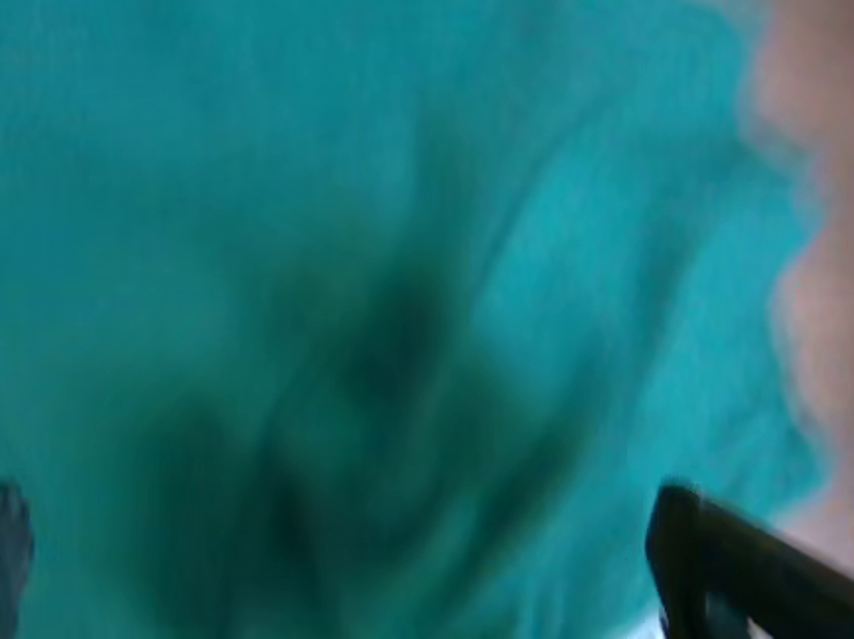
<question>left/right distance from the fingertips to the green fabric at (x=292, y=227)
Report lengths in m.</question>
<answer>left by 0.020 metres</answer>
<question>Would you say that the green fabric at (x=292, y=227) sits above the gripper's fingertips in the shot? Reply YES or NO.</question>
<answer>YES</answer>
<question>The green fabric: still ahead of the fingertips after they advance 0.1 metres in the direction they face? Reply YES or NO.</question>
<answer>YES</answer>
